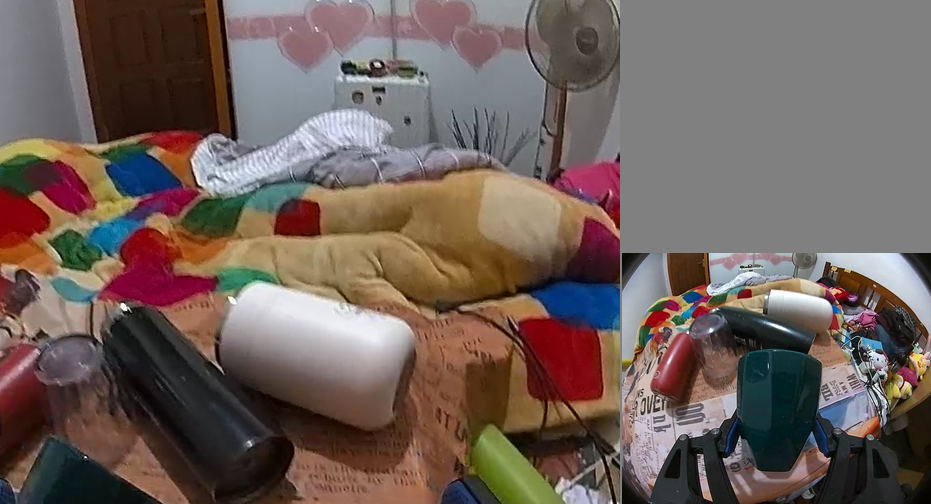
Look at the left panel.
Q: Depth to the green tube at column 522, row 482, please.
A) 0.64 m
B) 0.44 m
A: B) 0.44 m
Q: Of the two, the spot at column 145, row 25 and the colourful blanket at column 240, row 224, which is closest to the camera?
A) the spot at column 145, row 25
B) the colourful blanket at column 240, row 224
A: B) the colourful blanket at column 240, row 224
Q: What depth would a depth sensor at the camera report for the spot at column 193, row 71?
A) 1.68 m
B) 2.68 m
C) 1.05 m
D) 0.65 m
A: B) 2.68 m
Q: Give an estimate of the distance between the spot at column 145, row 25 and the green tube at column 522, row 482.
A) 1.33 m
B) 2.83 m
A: B) 2.83 m
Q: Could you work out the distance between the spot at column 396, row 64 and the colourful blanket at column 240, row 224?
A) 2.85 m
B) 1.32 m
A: B) 1.32 m
